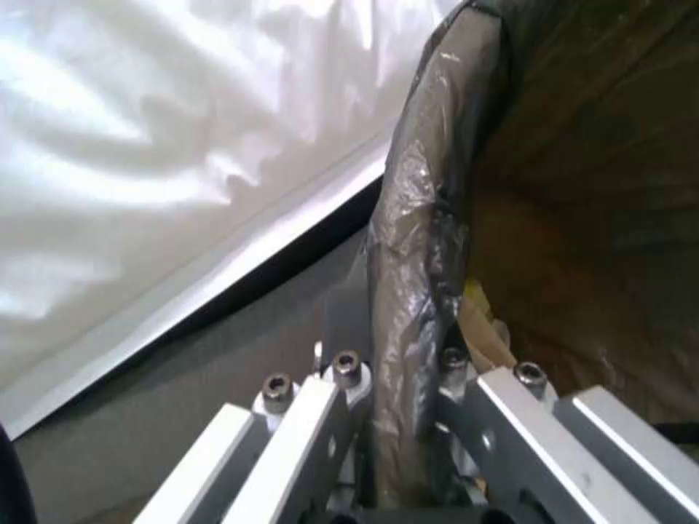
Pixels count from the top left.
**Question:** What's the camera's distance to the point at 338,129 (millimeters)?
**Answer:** 325 millimeters

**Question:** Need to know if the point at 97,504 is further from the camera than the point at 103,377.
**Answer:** yep

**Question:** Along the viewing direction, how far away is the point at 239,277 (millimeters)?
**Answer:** 333 millimeters

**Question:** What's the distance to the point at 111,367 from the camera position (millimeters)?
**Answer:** 315 millimeters

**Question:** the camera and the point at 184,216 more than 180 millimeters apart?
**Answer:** yep

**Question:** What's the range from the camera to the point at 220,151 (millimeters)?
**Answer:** 298 millimeters

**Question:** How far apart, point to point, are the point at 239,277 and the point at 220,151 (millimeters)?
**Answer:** 89 millimeters

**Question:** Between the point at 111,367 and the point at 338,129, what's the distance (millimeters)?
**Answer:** 260 millimeters

